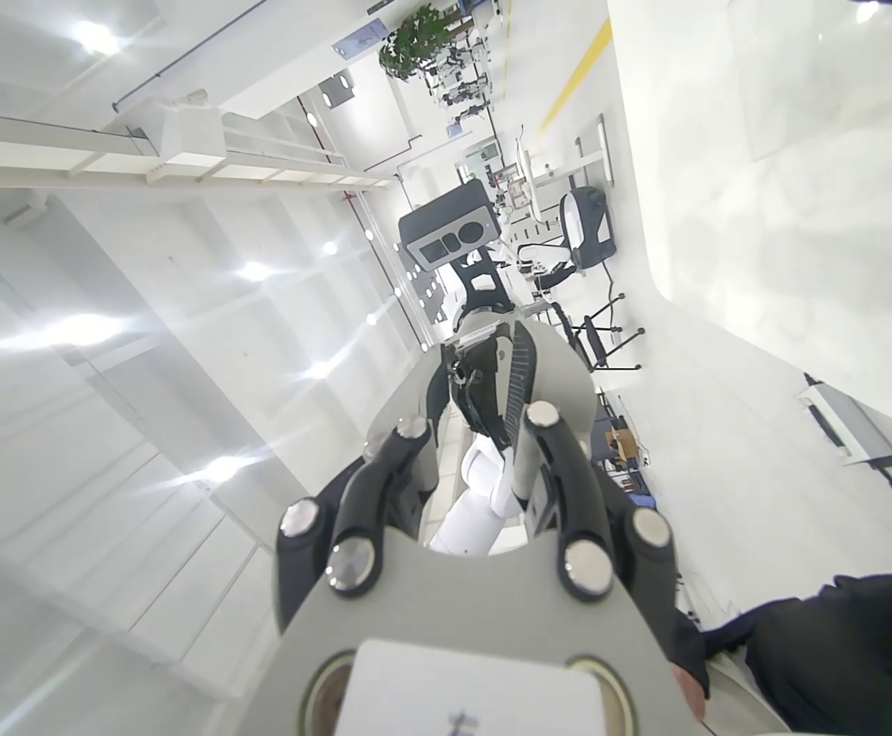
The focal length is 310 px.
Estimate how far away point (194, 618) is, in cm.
335.3
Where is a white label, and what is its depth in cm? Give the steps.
Position in the image: (404, 688)
Endpoints: (348, 687), (598, 687)
Size in pixels = 598 − 348 = 250 px
Real size ≈ 3.6 cm
Depth = focal length × real size / size in pixels = 310 × 3.6 / 250 = 4.5 cm
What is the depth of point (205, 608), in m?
3.449
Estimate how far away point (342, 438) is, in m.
5.375
